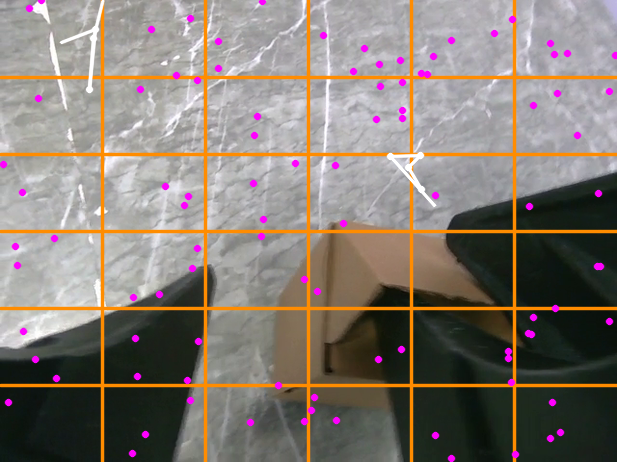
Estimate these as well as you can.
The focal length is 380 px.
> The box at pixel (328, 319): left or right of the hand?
right
